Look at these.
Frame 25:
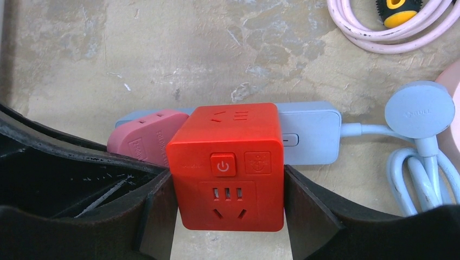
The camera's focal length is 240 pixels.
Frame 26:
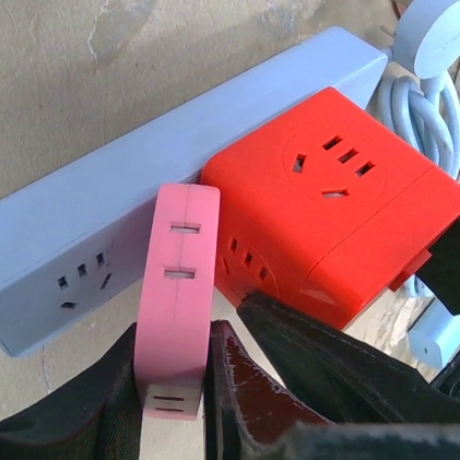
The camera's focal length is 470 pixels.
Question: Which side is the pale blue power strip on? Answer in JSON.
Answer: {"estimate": "left"}

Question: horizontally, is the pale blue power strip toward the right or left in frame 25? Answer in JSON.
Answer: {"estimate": "right"}

